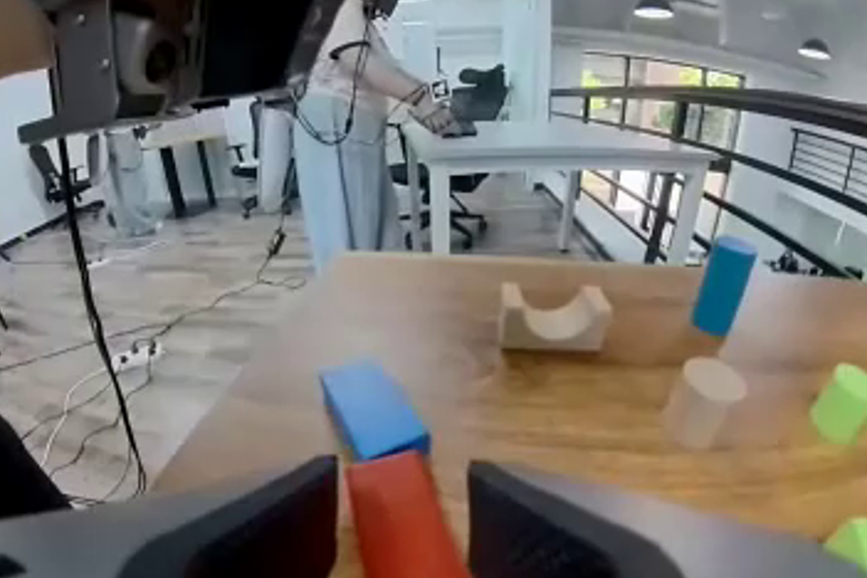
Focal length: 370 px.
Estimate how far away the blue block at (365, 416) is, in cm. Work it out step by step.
Real size ≈ 3.2 cm
Edges: (339, 429), (406, 398)
Size in the image = sqrt((406 - 339)^2 + (429 - 398)^2) = 74 px
Distance from the camera = focal length * real size / size in the image = 370 * 3.2 / 74 = 16.0 cm
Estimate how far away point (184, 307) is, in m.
1.804
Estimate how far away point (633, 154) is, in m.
1.008
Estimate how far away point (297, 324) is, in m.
0.246
